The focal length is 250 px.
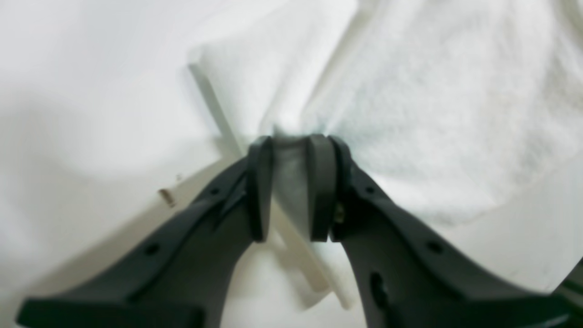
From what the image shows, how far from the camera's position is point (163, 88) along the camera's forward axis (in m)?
0.130

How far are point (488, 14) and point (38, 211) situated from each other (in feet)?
0.901

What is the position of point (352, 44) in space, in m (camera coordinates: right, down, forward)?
(0.029, -0.063, 0.126)

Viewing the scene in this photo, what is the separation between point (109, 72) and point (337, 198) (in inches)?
5.19

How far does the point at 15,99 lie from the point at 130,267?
13.9 cm

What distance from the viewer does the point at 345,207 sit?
0.300 feet

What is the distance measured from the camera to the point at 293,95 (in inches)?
4.81

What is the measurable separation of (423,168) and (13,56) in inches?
8.77

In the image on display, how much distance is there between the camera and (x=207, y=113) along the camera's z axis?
5.19 inches

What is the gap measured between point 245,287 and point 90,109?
125 millimetres

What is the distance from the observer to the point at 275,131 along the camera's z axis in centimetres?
12.2

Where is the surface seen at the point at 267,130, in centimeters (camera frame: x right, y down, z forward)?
(-1.4, -1.8, 12.2)

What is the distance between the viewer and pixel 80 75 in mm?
126

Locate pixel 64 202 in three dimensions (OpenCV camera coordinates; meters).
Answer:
(-0.121, 0.019, 0.128)

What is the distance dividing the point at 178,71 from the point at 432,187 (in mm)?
151

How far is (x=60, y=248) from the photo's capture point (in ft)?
0.420

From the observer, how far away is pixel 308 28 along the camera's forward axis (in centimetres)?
12.4

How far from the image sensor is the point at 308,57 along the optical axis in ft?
0.403
